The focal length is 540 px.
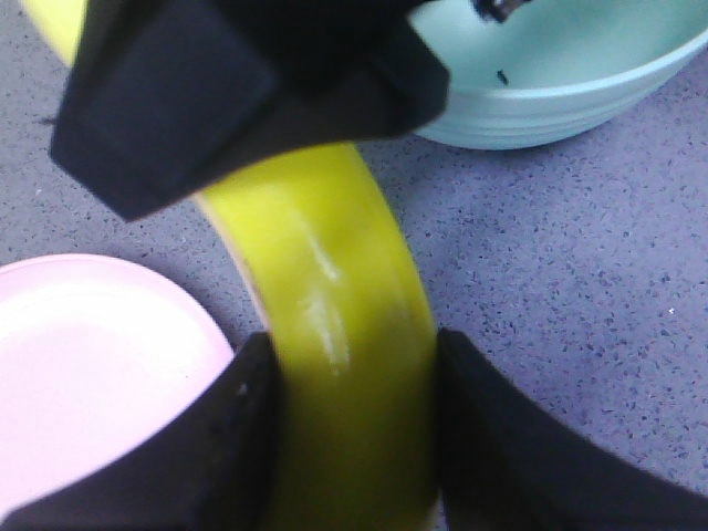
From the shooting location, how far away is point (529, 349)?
0.24m

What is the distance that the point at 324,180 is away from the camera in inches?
3.96

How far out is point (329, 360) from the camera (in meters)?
0.10

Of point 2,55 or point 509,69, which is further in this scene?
point 2,55

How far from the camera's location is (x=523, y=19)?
307 millimetres

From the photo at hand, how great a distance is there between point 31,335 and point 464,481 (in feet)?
0.87

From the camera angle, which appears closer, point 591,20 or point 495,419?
point 495,419

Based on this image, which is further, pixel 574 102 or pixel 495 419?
pixel 574 102

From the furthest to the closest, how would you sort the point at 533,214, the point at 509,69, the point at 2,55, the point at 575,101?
the point at 2,55, the point at 509,69, the point at 533,214, the point at 575,101

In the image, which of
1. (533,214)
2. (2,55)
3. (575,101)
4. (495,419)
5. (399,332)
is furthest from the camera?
(2,55)

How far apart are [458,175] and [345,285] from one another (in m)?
0.20

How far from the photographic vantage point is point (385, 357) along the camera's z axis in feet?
0.33

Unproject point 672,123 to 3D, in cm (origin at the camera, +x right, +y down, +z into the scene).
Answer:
(16.2, -6.1, 28.1)

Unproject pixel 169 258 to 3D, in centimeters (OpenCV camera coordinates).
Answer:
(-9.5, 0.8, 28.1)

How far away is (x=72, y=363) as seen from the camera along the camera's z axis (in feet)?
0.85

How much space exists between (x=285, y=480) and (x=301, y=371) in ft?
0.13

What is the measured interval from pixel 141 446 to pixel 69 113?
0.06 meters

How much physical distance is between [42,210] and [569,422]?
28.6 cm

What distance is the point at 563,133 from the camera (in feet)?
0.72

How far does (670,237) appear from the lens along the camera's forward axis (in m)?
0.26

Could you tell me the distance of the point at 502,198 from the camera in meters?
0.27

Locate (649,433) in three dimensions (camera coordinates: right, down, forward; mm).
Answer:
(121, 78, 227)

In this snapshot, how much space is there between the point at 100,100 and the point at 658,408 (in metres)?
0.24
